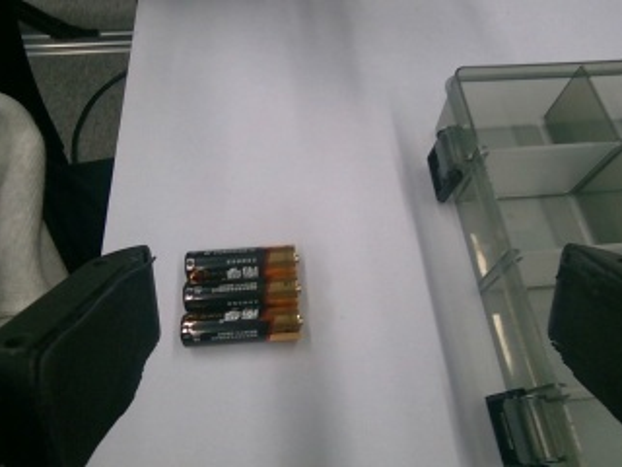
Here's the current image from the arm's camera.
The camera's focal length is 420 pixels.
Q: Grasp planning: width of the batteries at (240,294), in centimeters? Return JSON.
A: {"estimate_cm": 4.9}
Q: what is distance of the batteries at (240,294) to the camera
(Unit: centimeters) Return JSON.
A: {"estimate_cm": 17.9}
